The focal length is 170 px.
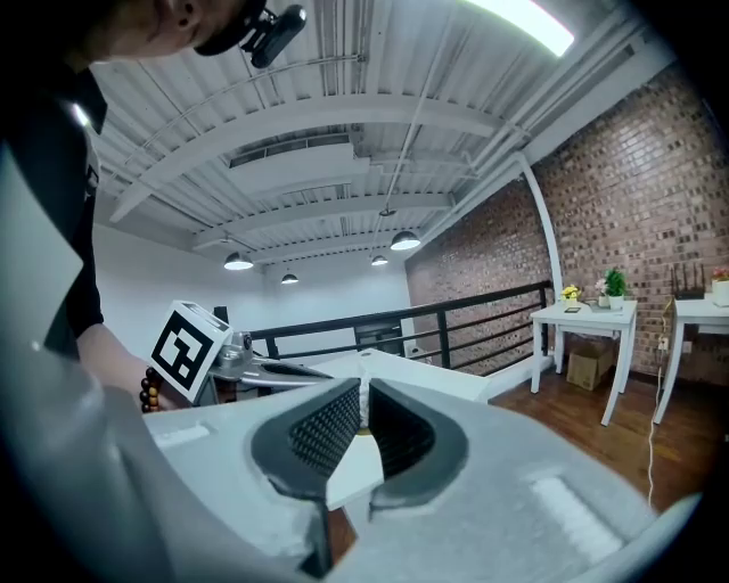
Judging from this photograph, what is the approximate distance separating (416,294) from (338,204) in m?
3.737

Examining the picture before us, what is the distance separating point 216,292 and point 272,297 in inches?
65.73

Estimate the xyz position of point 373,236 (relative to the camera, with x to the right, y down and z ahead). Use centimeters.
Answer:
(19.9, -152.7, 459.0)

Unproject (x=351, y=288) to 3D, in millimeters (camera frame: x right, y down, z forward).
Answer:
(-416, -86, 4922)

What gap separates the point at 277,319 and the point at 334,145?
451.6 centimetres

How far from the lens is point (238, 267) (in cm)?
259.6

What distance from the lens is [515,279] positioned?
195.1cm

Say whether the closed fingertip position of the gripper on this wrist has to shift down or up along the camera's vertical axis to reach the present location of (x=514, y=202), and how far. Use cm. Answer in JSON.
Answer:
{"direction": "up", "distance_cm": 125.3}

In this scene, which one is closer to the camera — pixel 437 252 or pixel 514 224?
pixel 514 224

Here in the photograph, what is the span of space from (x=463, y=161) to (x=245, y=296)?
558.6 cm

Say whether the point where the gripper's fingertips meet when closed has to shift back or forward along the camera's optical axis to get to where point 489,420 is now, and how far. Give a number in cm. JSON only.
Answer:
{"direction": "back", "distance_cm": 4.9}

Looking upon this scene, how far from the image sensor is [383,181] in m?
2.621

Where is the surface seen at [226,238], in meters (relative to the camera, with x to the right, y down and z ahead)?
(-2.365, -0.901, 2.365)

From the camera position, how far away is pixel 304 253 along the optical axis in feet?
14.846

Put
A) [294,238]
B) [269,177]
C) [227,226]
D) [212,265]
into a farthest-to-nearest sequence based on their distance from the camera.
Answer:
[294,238] > [212,265] > [227,226] > [269,177]

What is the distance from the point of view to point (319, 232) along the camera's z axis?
4.190 meters

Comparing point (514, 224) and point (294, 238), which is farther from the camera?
point (294, 238)

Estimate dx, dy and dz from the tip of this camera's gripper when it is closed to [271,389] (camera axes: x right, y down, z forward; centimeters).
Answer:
(-8.6, 4.4, 3.7)

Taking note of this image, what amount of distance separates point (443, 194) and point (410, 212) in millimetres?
899

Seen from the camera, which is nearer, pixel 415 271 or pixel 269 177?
pixel 269 177

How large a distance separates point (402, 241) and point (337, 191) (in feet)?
4.794

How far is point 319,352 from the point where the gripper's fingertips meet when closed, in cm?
129.8

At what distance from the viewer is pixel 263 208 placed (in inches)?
107.02

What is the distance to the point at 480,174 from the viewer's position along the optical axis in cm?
187.4

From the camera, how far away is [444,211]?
128.64 inches

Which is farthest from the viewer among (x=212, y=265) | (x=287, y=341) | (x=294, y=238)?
(x=287, y=341)

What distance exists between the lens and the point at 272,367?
0.182m
